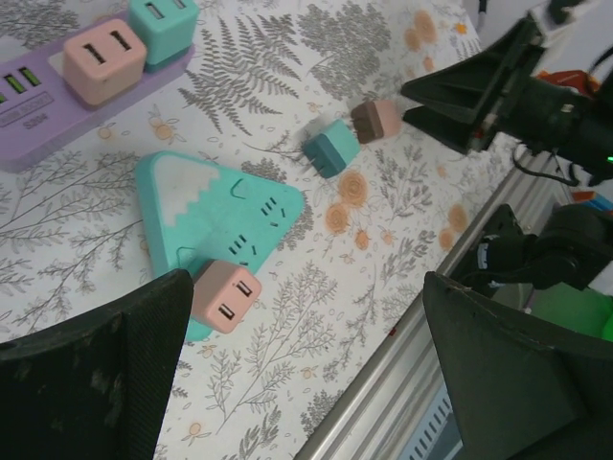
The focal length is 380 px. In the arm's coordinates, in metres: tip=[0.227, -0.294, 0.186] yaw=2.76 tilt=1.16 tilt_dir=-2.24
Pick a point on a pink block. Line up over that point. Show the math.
Pink block: at (226, 289)
Where the gripper would land: (221, 288)
Offset right in the picture: about 0.004 m
Offset up in the picture: about -0.001 m
Picture right, in the arm's axes = (cos(yaw), sin(yaw)) = (cos(2.76), sin(2.76)) = (-0.928, 0.372)
Picture up, in the arm's axes = (-sin(yaw), cos(yaw)) = (-0.372, -0.928)
Move = offset right * picture right + offset up * picture up = 0.004 * (-0.928, 0.372) + (-0.001) * (-0.372, -0.928) = (-0.003, 0.002) m
Goal = tip + move = (0.227, -0.294) + (-0.003, 0.002) = (0.224, -0.292) m
Length of the move = sqrt((-0.003)^2 + 0.002^2) = 0.004 m
Already lined up (within 0.02 m)? 0.004 < 0.02, so yes
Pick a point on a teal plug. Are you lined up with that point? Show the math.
Teal plug: at (332, 149)
Where the gripper would land: (221, 288)
Offset right in the picture: about 0.121 m
Offset up in the picture: about 0.138 m
Picture right, in the arm's axes = (cos(yaw), sin(yaw)) = (cos(2.76), sin(2.76)) = (-0.928, 0.372)
Picture up, in the arm's axes = (-sin(yaw), cos(yaw)) = (-0.372, -0.928)
Move = offset right * picture right + offset up * picture up = 0.121 * (-0.928, 0.372) + 0.138 * (-0.372, -0.928) = (-0.164, -0.083) m
Goal = tip + move = (0.227, -0.294) + (-0.164, -0.083) = (0.063, -0.377) m
Length of the move = sqrt((-0.164)^2 + (-0.083)^2) = 0.184 m
Lined up (within 0.02 m)? 0.184 >= 0.02, so no
